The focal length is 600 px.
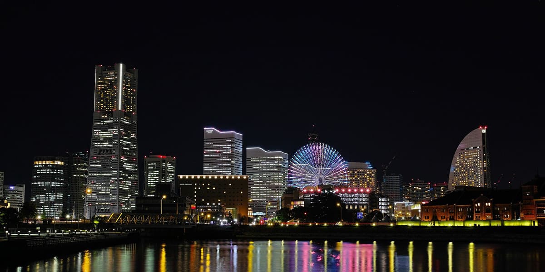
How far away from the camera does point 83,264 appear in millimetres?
71750

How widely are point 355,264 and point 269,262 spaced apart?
1080 cm

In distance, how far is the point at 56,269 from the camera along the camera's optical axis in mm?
66500

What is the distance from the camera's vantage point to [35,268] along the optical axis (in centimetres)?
6612

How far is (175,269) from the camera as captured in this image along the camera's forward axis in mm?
67938

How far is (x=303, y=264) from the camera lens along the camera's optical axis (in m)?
73.1

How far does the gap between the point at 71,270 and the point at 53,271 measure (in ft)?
7.05

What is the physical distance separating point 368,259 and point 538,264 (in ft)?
67.0

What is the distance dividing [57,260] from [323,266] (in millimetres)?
34130

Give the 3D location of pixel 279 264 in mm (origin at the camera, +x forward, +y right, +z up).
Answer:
(73312, 805, -15687)

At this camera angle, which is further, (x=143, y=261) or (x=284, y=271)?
(x=143, y=261)

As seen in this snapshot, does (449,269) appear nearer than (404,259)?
Yes

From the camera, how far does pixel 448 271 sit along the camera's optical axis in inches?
2537

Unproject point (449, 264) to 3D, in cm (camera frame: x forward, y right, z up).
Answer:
(7225, 2131, -1546)

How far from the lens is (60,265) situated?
70.4 metres

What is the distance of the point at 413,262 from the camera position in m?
74.2

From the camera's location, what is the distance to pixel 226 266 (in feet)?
232

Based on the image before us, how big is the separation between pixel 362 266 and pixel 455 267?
10.6 meters

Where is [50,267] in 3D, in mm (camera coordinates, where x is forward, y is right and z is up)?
(67375, -24980, -14825)

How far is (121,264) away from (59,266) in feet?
24.1
